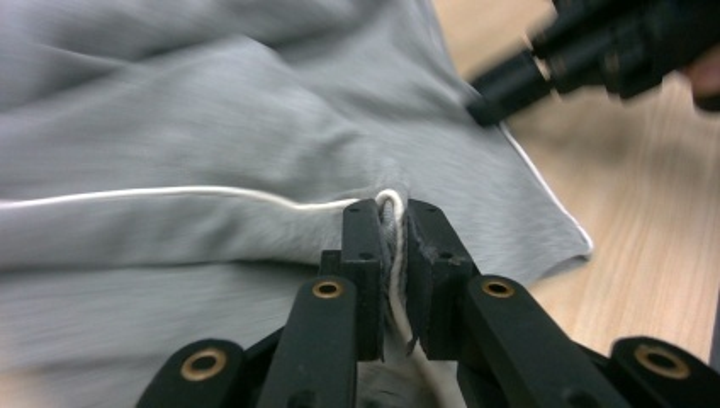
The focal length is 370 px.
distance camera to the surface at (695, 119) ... 27 centimetres
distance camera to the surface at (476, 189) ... 18 centimetres
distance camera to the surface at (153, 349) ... 10 centimetres
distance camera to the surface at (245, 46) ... 18 centimetres
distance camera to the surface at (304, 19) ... 21 centimetres
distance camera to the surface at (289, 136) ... 16 centimetres
